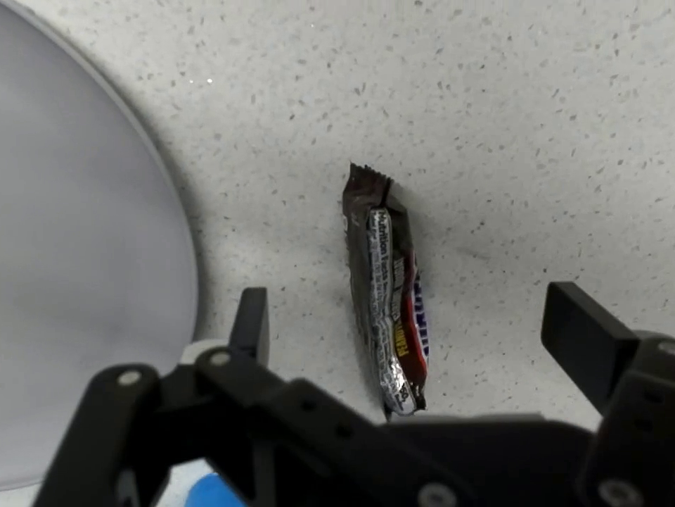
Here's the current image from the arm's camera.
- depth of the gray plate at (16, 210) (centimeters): 21.8
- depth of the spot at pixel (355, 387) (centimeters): 28.9
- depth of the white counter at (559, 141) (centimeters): 23.8
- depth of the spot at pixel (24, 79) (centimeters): 19.5
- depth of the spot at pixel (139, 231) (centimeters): 22.7
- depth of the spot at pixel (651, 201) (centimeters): 25.8
